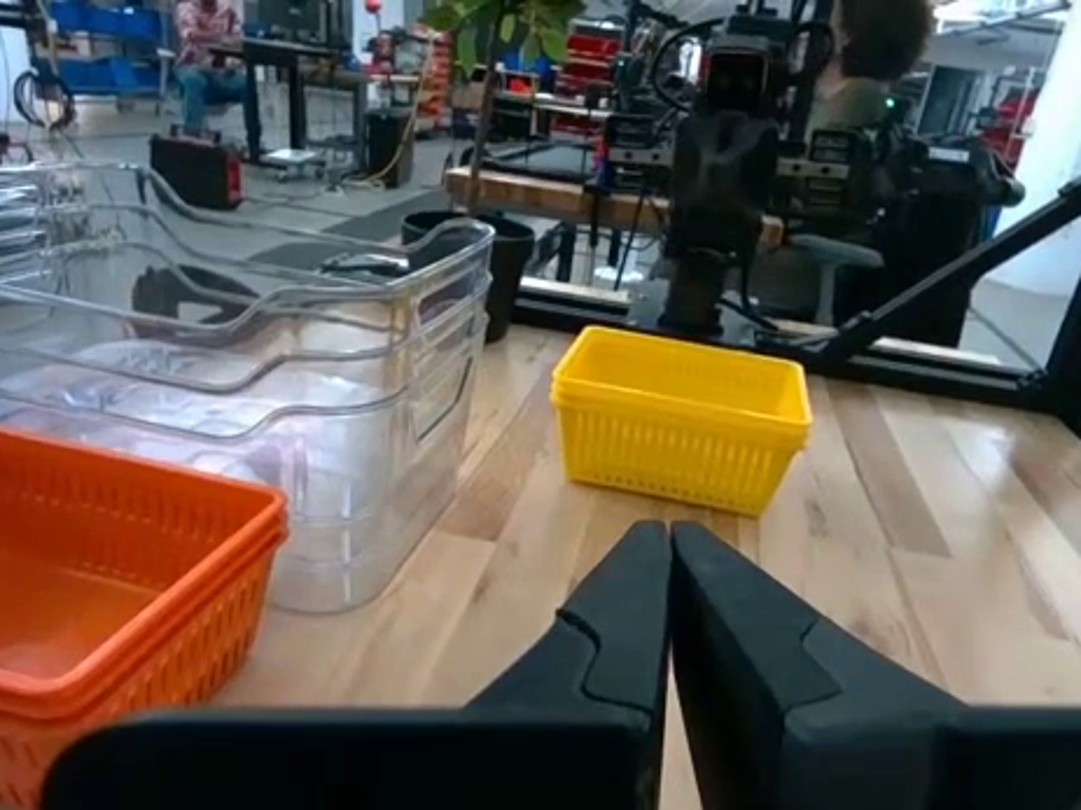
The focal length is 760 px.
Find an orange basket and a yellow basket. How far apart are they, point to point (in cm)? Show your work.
Orange basket: pixel (68, 561), depth ≈ 32.9 cm
Yellow basket: pixel (685, 416), depth ≈ 45.0 cm
Offset across the image ≈ 29.0 cm
Depth offset = 45.0 - 32.9 = 12.1 cm
Straight-line distance = sqrt(offset across the image^2 + depth offset^2) = sqrt(29.0^2 + 12.1^2) = 31.4 cm
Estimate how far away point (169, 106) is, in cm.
491.8
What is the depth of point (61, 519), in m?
0.323
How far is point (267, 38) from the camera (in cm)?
487.5
